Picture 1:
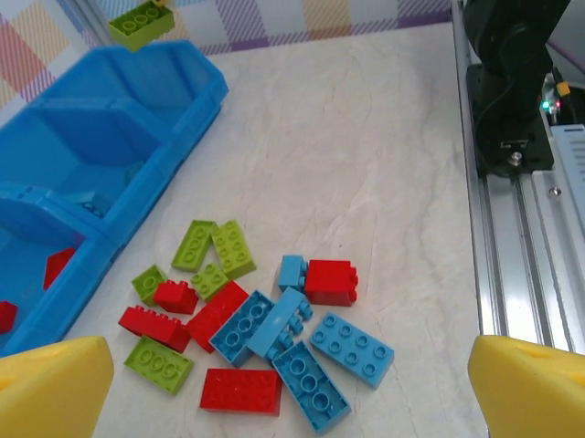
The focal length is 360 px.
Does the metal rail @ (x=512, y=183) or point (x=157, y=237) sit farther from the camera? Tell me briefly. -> Point (x=157, y=237) is deeper.
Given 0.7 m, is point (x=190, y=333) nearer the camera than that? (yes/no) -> yes
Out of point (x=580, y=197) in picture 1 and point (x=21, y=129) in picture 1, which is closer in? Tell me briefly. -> Point (x=580, y=197) in picture 1, it seems.
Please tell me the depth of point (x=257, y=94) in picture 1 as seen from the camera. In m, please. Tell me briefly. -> Estimated at 0.594 m.
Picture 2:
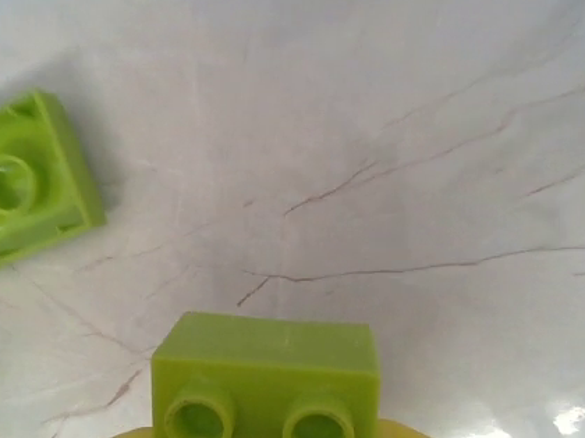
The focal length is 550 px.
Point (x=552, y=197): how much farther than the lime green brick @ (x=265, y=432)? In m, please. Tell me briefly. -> Close to 0.052 m.
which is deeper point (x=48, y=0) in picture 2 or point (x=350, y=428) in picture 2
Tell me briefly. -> Point (x=48, y=0) in picture 2 is further away.
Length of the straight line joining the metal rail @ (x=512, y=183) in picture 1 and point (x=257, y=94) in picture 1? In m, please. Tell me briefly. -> 0.399 m
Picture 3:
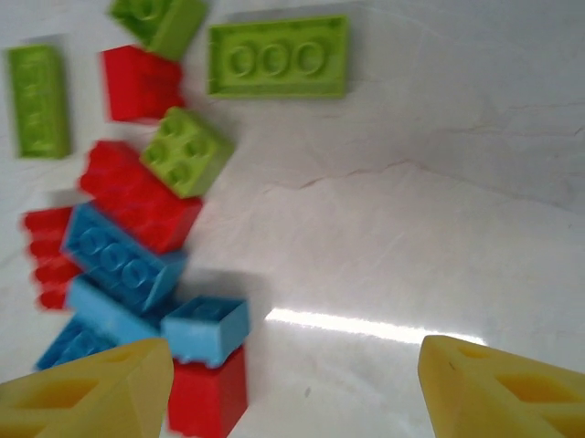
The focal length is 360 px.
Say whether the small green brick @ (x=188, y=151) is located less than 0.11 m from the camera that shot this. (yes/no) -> no
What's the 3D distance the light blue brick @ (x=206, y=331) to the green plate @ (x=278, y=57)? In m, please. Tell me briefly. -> About 0.128 m apart.
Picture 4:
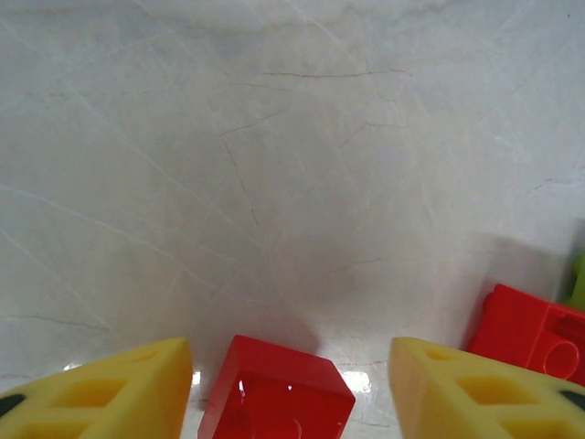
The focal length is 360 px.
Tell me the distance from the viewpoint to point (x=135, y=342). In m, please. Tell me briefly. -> Close to 0.100 m.
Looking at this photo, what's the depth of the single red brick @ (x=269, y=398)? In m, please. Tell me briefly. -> It's roughly 0.085 m from the lens.
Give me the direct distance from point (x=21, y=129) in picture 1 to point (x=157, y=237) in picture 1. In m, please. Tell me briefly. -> That's roughly 0.272 m.
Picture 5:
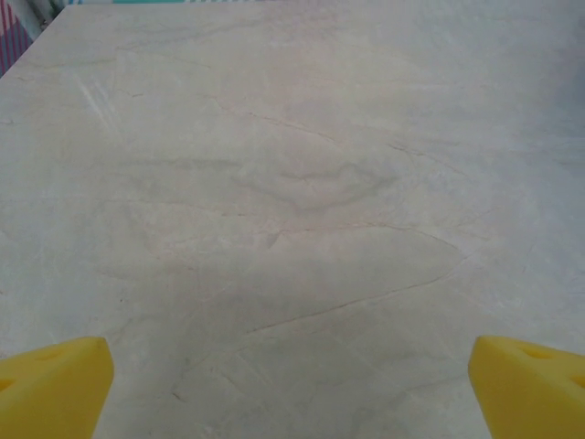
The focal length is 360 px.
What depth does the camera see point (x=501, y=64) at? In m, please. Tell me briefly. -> Looks like 0.280 m.
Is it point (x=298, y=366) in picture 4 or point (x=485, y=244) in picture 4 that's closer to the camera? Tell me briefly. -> Point (x=298, y=366) in picture 4 is nearer the lens.
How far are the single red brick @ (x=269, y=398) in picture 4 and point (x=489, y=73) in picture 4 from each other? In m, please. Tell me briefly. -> ~0.115 m
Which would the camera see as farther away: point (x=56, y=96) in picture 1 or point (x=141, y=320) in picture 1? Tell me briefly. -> Point (x=56, y=96) in picture 1, it's more distant.
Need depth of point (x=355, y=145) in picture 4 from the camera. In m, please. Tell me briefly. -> Maybe 0.106 m.
